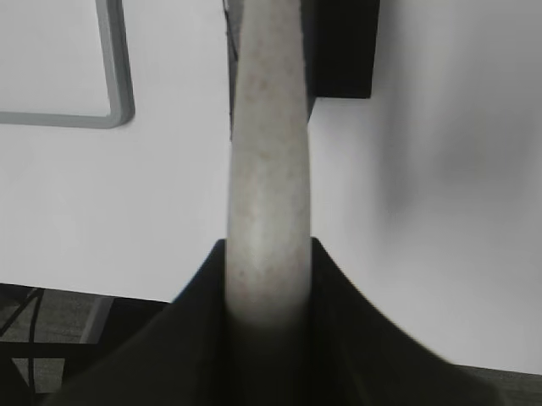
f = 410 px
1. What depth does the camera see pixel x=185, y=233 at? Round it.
The distance from the camera to pixel x=185, y=233 is 0.29 m.
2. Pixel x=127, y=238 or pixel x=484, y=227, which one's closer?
Pixel x=484, y=227 and pixel x=127, y=238 differ in depth, and the closer of them is pixel x=484, y=227.
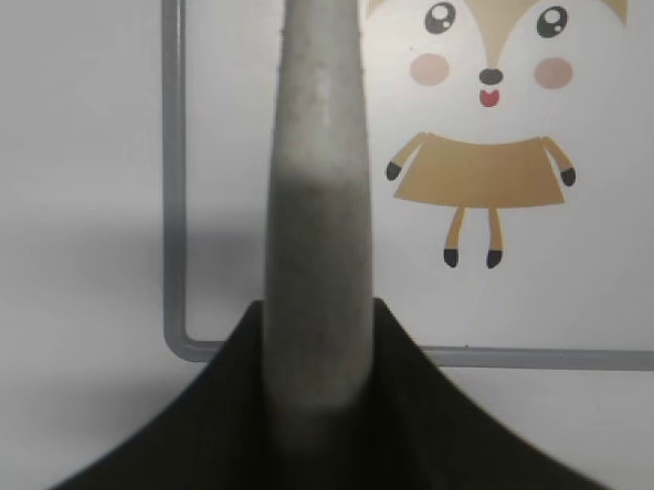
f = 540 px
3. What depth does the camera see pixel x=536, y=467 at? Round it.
The distance from the camera to pixel x=536, y=467 is 0.06 m.
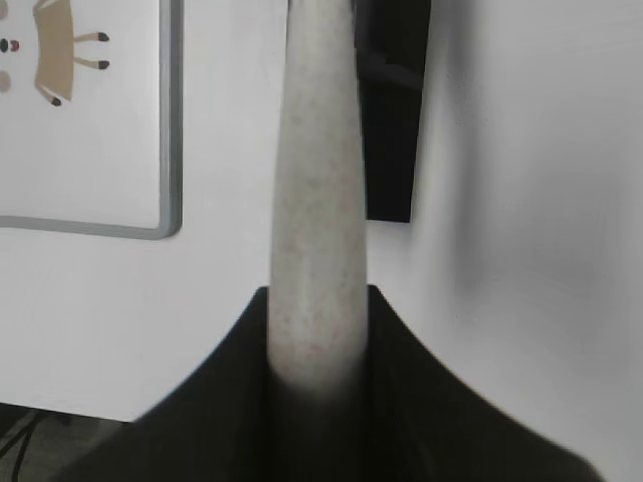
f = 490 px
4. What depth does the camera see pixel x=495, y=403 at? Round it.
The distance from the camera to pixel x=495, y=403 is 0.31 m.
